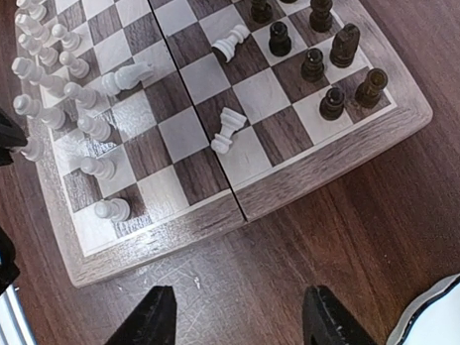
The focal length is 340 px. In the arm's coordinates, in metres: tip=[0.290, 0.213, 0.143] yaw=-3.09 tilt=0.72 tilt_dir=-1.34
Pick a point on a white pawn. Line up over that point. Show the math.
White pawn: pixel (223, 47)
Where the gripper would land: (270, 259)
Offset right in the picture ≈ -0.022 m
Offset up in the picture ≈ 0.138 m
Picture right, in the arm's axes = (cos(yaw), sin(yaw)) = (cos(-3.09), sin(-3.09)) = (-0.999, -0.052)
Picture up, in the arm's axes = (-sin(yaw), cos(yaw)) = (0.052, -0.999)
Move = offset right * picture right + offset up * picture up = -0.022 * (-0.999, -0.052) + 0.138 * (0.052, -0.999) = (0.029, -0.137) m
New position = tip + move = (0.290, 0.213) + (0.029, -0.137) = (0.319, 0.076) m
Length of the move = sqrt(0.029^2 + (-0.137)^2) = 0.140 m
Lined up before the move (within 0.02 m)? 0.140 >= 0.02, so no
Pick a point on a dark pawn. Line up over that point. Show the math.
Dark pawn: pixel (346, 40)
Where the gripper would land: (270, 259)
Offset right in the picture ≈ 0.055 m
Offset up in the picture ≈ 0.125 m
Picture right, in the arm's axes = (cos(yaw), sin(yaw)) = (cos(-3.09), sin(-3.09)) = (-0.999, -0.052)
Picture up, in the arm's axes = (-sin(yaw), cos(yaw)) = (0.052, -0.999)
Move = offset right * picture right + offset up * picture up = 0.055 * (-0.999, -0.052) + 0.125 * (0.052, -0.999) = (-0.048, -0.128) m
New position = tip + move = (0.290, 0.213) + (-0.048, -0.128) = (0.242, 0.085) m
Length of the move = sqrt((-0.048)^2 + (-0.128)^2) = 0.137 m
Lined up before the move (within 0.02 m)? 0.137 >= 0.02, so no
